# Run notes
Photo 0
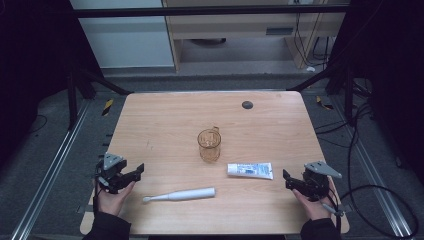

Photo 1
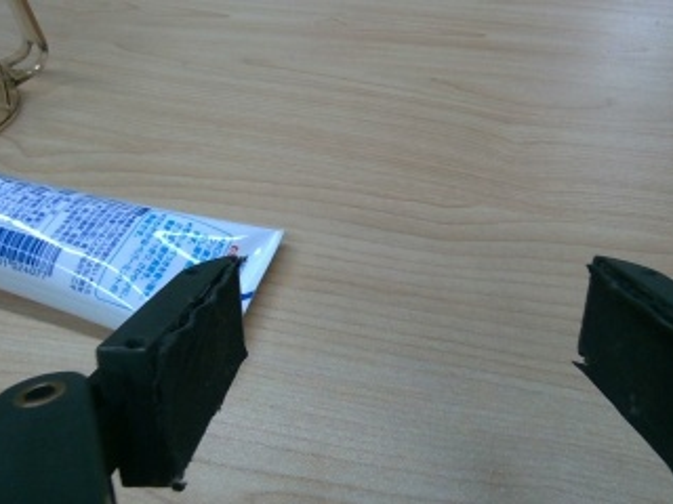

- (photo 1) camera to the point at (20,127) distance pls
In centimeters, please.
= 25.8
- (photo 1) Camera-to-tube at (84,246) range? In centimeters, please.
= 16.3
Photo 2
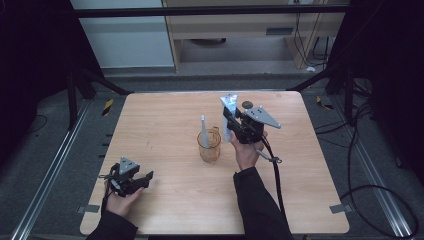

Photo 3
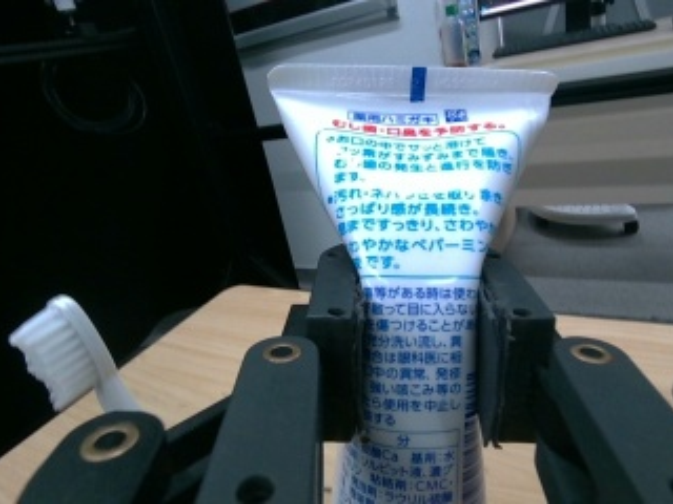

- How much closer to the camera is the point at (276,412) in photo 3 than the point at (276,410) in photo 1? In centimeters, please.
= 9.1
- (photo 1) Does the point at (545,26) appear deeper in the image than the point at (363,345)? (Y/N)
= Y
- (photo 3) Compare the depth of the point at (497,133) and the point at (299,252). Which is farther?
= point at (299,252)
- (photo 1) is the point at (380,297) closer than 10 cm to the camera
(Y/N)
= N
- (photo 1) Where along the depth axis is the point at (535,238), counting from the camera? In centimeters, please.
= 18.1
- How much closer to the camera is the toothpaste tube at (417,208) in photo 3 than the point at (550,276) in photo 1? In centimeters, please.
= 8.1
